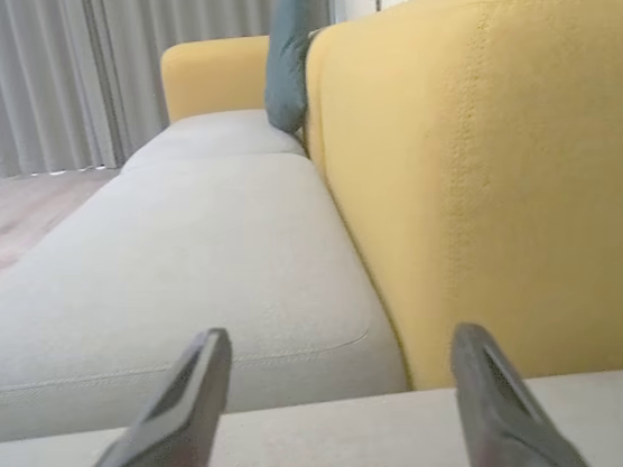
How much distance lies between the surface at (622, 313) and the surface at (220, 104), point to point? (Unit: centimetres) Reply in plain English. The surface at (622, 313) and the surface at (220, 104) sit about 249.1 cm from each other.
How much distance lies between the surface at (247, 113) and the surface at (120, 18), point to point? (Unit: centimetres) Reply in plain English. The surface at (247, 113) and the surface at (120, 18) sit about 158.2 cm from each other.
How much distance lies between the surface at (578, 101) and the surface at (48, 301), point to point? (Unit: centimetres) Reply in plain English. The surface at (578, 101) and the surface at (48, 301) sit about 61.1 cm from each other.
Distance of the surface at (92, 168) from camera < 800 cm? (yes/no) yes
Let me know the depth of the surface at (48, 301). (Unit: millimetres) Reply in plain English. The depth of the surface at (48, 301) is 676 mm.
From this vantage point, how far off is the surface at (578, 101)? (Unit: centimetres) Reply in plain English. In camera coordinates, the surface at (578, 101) has a depth of 45.0 cm.
